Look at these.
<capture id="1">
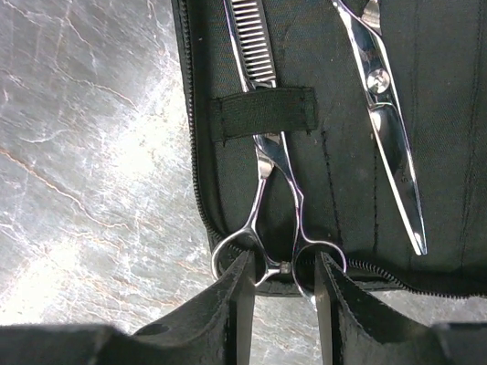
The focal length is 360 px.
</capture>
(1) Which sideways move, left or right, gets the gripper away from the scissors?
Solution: Left.
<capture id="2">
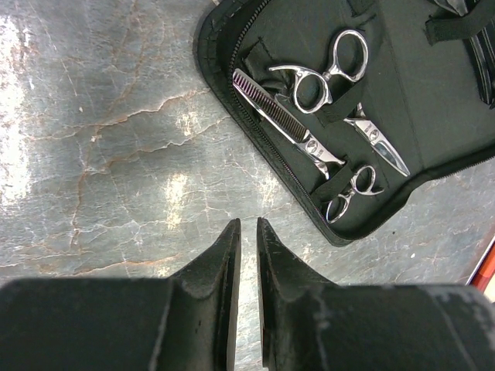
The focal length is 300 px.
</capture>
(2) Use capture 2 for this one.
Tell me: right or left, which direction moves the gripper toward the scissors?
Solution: Right.
